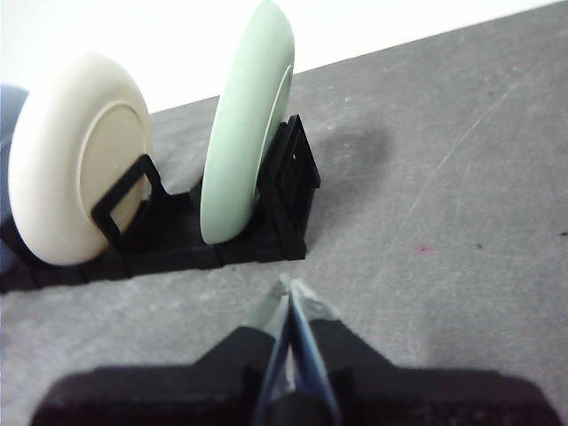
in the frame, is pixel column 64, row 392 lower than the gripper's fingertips Yes.
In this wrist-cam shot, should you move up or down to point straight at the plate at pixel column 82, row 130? It's up.
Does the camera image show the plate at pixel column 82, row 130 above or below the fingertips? The plate at pixel column 82, row 130 appears above the fingertips in the camera image.
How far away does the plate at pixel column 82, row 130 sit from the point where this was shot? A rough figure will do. Roughly 317 millimetres from the viewpoint.
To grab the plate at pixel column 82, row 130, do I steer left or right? Left.
